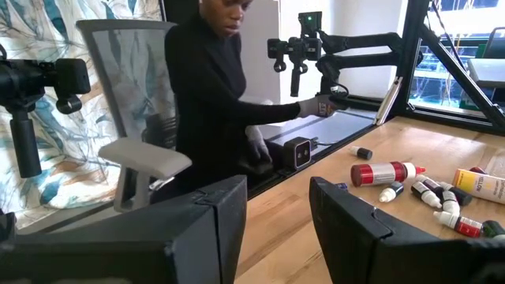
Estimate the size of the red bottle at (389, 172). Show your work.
Physical size ≈ 12.4 cm
Endpoints: (351, 176), (424, 170)
Apparent size = √((424 − 351)² + (176 − 170)²) = 73 px
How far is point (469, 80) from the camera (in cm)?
58.2
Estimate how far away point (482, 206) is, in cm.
36.1
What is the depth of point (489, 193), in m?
0.357
